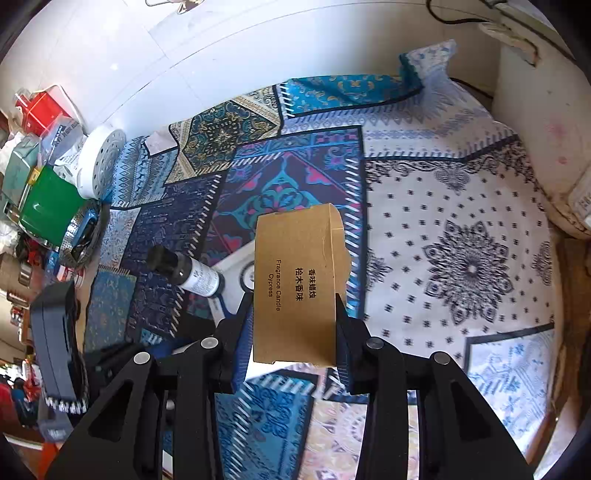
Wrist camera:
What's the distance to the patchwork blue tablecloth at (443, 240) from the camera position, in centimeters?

17.9

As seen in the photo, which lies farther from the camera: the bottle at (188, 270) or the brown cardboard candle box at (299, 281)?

bottle

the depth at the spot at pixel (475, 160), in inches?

7.3

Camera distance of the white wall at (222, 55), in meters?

0.254

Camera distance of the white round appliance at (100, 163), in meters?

0.346

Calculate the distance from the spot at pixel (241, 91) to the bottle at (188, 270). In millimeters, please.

319

